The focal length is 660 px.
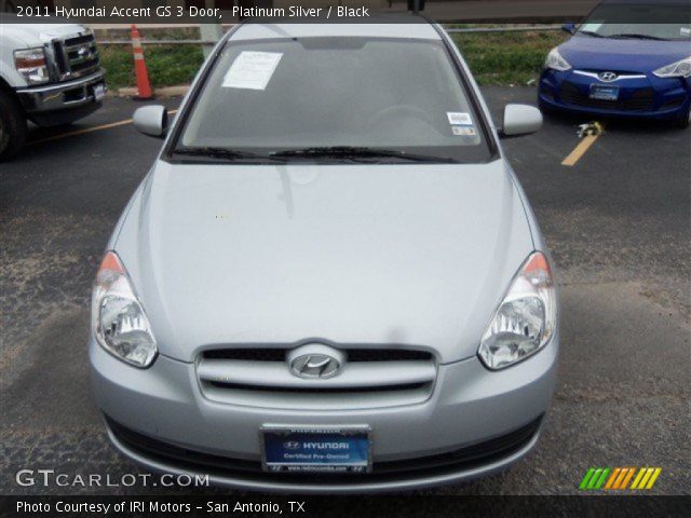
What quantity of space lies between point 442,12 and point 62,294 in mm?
16948

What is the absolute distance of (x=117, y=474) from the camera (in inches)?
105

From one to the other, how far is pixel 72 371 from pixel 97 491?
94 centimetres

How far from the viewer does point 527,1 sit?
21.3m

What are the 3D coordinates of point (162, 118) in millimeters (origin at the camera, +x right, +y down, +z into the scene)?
(-985, -759, 3529)

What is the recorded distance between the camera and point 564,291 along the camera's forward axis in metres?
4.08

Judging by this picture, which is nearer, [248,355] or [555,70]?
[248,355]

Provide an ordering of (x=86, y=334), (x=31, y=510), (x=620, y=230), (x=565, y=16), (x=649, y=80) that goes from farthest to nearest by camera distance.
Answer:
1. (x=565, y=16)
2. (x=649, y=80)
3. (x=620, y=230)
4. (x=86, y=334)
5. (x=31, y=510)

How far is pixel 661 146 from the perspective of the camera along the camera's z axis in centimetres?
704

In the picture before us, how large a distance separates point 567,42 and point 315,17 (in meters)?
5.23

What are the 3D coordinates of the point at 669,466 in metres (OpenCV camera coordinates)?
(1.32, 0.84, 2.66)

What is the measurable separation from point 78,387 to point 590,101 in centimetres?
644

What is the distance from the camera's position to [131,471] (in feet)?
8.75

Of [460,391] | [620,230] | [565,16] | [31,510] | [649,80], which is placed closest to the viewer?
[460,391]

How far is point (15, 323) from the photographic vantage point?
3.79 meters

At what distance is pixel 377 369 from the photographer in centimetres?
206

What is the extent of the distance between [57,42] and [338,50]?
458 centimetres

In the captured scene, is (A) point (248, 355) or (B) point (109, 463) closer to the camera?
(A) point (248, 355)

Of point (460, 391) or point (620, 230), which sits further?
point (620, 230)

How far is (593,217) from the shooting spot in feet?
17.0

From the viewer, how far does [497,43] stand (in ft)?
41.7

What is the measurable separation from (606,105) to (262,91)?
5.40 metres

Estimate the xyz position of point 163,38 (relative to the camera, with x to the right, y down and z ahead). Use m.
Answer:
(-3.84, -4.66, 13.83)
